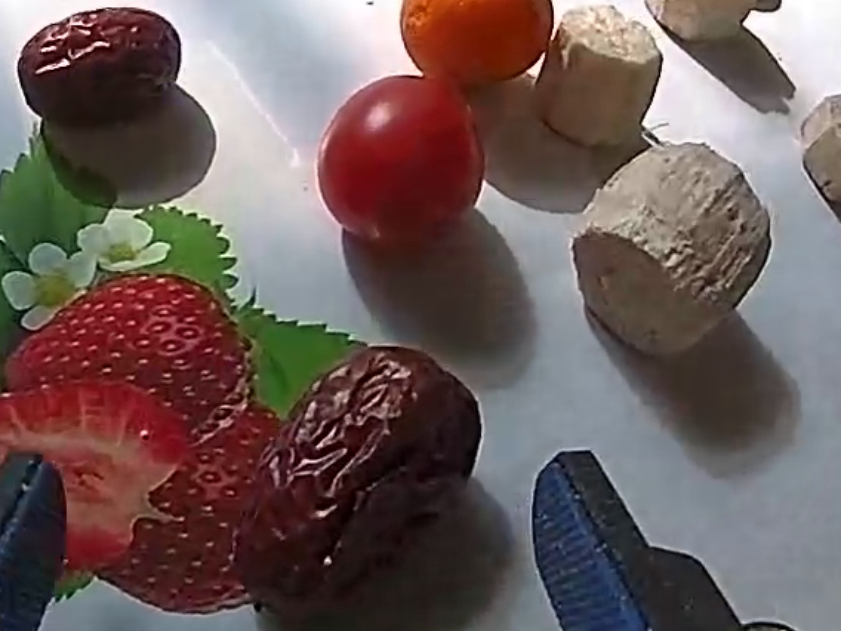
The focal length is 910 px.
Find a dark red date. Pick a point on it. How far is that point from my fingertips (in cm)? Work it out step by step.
Where the fingertips would meet: at (298, 463), depth ≈ 13.1 cm
Dark red date: at (373, 448), depth ≈ 12.2 cm
Forward = object depth - fingertip depth = 12.2 - 13.1 = -0.9 cm
Right of the fingertips ≈ 1.0 cm
Down from the fingertips ≈ -0.4 cm
Total distance = √(forward² + right² + down²) = √((-0.9)² + 1.0² + (-0.4)²) = 1.4 cm
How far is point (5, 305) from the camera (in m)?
0.154
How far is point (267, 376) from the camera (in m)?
0.153
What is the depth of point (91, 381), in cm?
14.9
